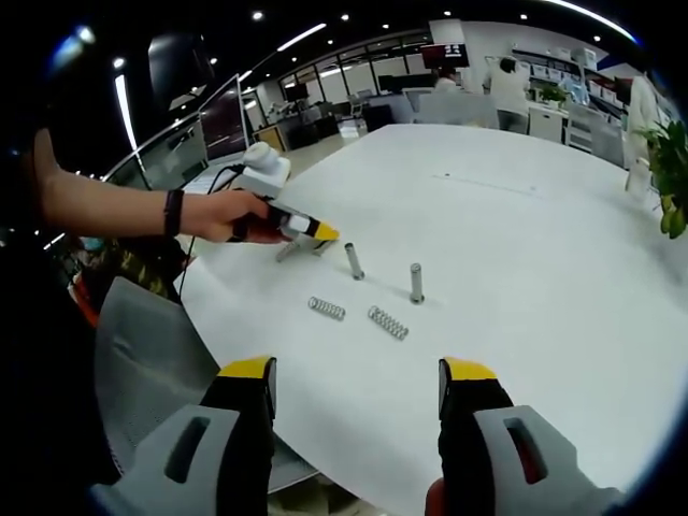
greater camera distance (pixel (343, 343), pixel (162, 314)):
pixel (162, 314)
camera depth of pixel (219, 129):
20.6 inches
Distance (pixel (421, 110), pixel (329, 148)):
123.6 inches
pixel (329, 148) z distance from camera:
149.0 inches
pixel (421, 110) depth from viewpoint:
39.9 inches
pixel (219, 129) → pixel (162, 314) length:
21.7 inches
